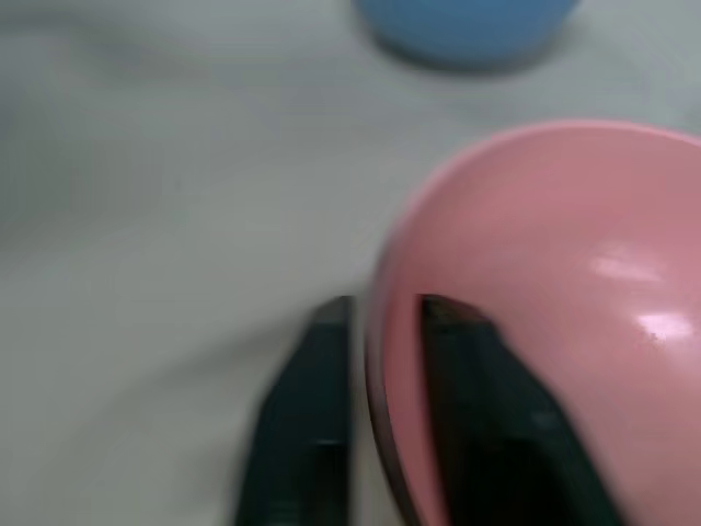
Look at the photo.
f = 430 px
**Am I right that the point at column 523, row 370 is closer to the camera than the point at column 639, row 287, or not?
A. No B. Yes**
B.

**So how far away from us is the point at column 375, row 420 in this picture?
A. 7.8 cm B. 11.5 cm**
A.

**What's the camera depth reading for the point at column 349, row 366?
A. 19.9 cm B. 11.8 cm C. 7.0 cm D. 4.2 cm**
C.

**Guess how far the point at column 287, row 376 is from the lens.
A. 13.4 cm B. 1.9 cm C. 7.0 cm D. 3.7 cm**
C.

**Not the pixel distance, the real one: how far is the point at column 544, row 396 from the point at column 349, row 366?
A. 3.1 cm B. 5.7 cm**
A.

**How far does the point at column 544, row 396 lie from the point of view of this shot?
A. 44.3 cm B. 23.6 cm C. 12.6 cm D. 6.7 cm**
D.

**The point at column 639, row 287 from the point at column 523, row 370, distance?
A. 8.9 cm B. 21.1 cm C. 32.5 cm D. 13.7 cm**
A.

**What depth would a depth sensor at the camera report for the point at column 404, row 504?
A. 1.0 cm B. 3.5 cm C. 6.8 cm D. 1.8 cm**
C.

